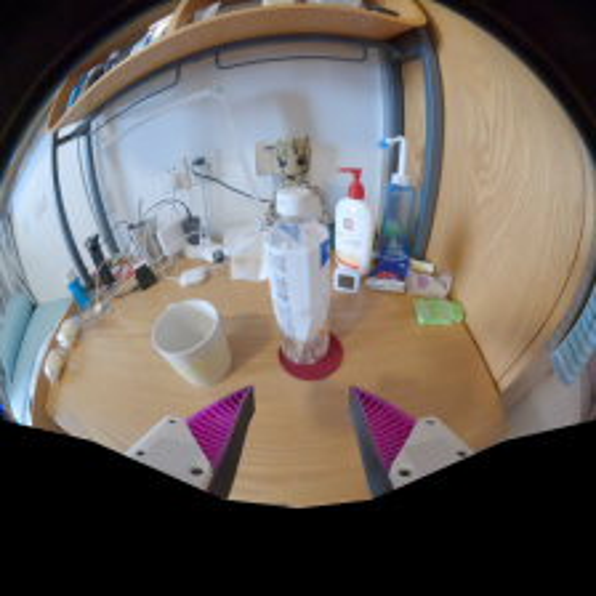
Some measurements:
Input: Where along the depth axis is the red coaster at 323,368, counting from the camera? (in centimetres) Roughly is fine.
Output: 28
Input: How far back from the lens is the surface at 280,349? (in centimetres) Roughly is fine.
Output: 31
Input: Has the cream cup at 190,336 got more than 18 centimeters of space between it and the camera?
Output: yep
Input: What distance separates the surface at 275,256 from the camera? (in centimetres) Roughly is fine.
Output: 20
Input: Give me the depth of the surface at 381,421. (in centimetres) Roughly is fine.
Output: 10
Input: Does the surface at 357,333 sit beyond the 72 centimeters mark from the camera?
Output: nope
Input: Farther one, the surface at 240,315 or the surface at 432,323?
Output: surface at 240,315
